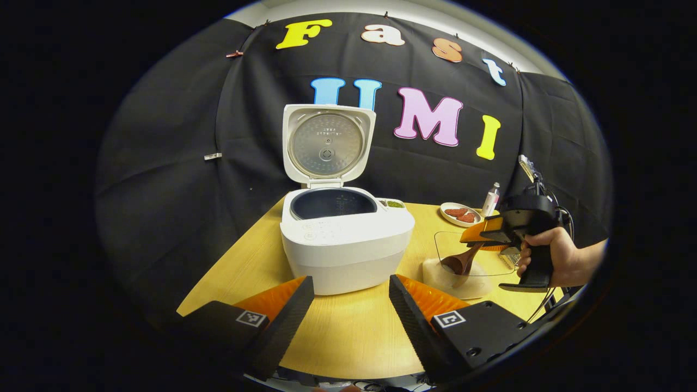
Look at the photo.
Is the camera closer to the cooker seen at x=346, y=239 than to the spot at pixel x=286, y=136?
Yes.
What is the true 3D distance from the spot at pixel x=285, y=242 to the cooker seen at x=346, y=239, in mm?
93 mm.
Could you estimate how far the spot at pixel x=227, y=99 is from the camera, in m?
0.568 m.
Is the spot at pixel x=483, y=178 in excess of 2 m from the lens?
No.
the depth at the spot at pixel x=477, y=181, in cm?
81.1 cm.
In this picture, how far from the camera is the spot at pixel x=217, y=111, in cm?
56.1 cm.
